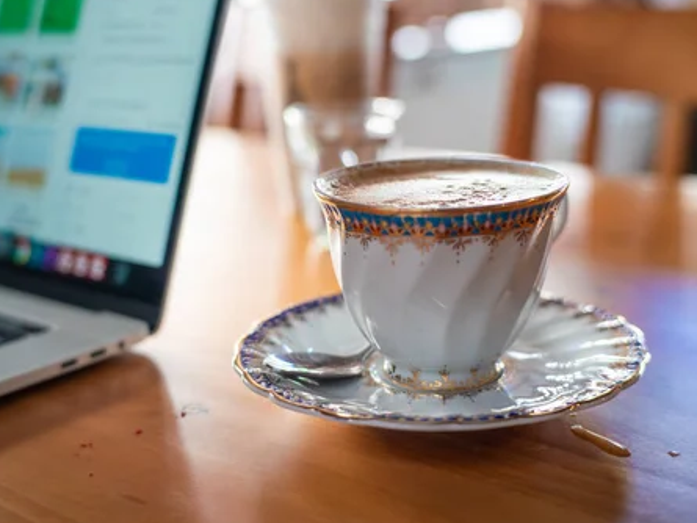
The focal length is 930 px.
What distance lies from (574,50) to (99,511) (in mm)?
881

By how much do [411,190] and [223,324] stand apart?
198 mm

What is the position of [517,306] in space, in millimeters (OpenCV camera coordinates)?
(76, 20, 417)

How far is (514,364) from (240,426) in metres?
0.14

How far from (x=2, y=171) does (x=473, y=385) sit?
0.40 metres

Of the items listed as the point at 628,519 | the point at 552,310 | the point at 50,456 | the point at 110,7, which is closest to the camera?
the point at 628,519

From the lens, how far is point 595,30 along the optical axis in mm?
1066

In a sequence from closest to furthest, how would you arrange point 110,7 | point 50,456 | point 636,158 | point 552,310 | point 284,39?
point 50,456, point 552,310, point 110,7, point 284,39, point 636,158

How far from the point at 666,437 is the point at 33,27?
0.50 meters

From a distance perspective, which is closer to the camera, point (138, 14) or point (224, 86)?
point (138, 14)

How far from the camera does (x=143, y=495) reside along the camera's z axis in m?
0.37

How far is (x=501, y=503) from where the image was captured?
357 mm

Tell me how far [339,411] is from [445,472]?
0.05m

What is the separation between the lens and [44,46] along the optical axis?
642mm

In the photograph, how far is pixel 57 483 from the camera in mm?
388

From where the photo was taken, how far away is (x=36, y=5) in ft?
2.15

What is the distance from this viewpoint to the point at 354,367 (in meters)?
0.45

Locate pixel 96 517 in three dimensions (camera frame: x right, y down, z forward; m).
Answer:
(-0.10, 0.10, 0.36)

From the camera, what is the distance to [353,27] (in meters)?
0.80

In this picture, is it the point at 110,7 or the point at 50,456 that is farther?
the point at 110,7

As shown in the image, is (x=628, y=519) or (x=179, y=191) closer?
(x=628, y=519)

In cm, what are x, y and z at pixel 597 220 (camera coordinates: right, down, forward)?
(23, -4, 85)

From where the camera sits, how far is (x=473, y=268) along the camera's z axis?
15.5 inches
